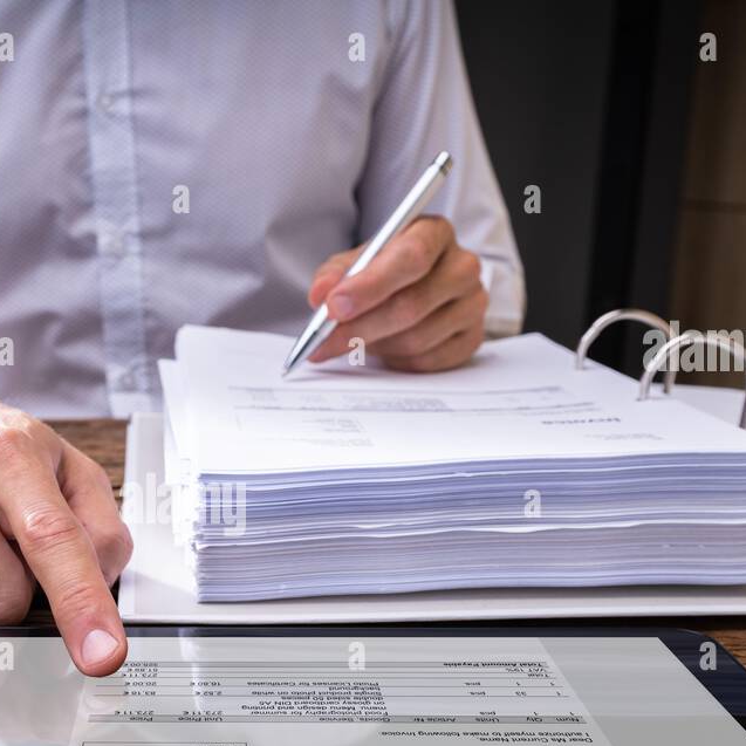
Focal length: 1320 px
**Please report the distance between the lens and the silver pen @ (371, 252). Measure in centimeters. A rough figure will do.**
approximately 61 centimeters

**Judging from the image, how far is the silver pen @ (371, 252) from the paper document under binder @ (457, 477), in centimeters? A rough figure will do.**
approximately 21 centimeters

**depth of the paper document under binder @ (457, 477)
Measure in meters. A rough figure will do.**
approximately 0.43 meters

